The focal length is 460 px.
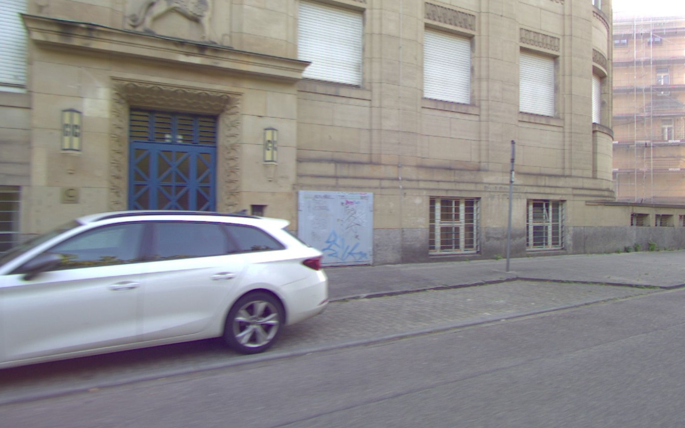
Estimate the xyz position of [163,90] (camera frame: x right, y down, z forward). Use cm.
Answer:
(-330, -219, 840)

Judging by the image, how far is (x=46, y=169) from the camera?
7451mm

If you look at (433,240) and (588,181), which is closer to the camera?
(433,240)

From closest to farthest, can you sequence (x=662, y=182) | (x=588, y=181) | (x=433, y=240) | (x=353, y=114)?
(x=353, y=114) → (x=433, y=240) → (x=588, y=181) → (x=662, y=182)

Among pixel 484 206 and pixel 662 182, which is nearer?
pixel 484 206

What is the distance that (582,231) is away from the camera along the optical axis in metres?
14.1

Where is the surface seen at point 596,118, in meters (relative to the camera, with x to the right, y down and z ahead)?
(8.80, -3.20, 15.96)

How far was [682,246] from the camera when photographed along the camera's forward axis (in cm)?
1597

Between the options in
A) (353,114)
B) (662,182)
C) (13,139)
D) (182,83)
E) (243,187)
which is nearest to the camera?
(13,139)

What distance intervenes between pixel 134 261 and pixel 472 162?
9.73m

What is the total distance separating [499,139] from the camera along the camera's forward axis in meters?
12.5

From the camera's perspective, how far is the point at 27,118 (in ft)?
24.1

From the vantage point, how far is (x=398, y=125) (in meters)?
10.8

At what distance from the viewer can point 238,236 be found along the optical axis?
4.89m

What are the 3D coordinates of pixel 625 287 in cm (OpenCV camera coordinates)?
(530, 132, 875)

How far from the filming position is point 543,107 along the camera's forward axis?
545 inches

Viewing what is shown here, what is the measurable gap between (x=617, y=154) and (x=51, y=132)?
39276 millimetres

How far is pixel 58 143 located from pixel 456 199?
8.77m

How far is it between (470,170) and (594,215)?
5134 millimetres

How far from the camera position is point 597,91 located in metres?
15.9

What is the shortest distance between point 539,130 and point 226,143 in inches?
365

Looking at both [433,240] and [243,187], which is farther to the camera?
[433,240]

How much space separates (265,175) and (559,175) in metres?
9.12
